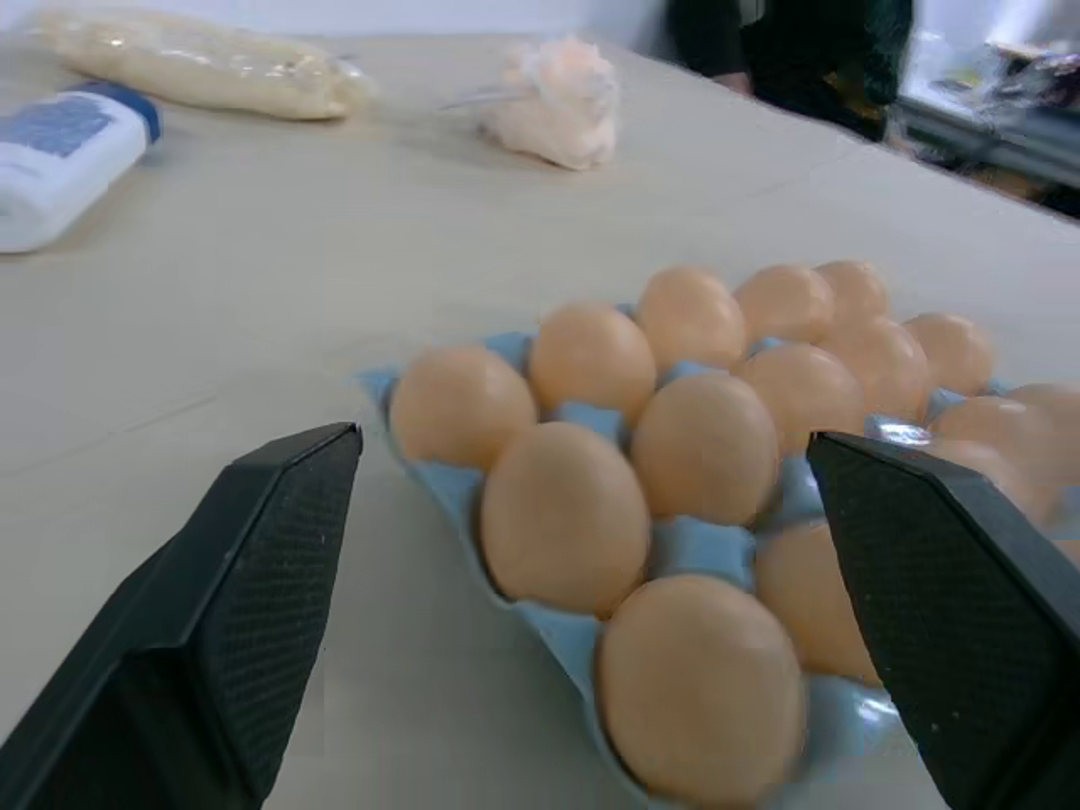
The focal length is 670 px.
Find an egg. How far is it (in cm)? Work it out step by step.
Location: (699, 679)
Opposite edges: (598, 691), (804, 691)
Size in pixels = 804 - 598 = 206 px
Actual size ≈ 3.5 cm
Depth = focal length · actual size / size in pixels = 670 · 3.5 / 206 = 11.4 cm
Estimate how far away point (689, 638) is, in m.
0.12
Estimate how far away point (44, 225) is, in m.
0.25
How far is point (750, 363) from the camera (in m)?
0.20
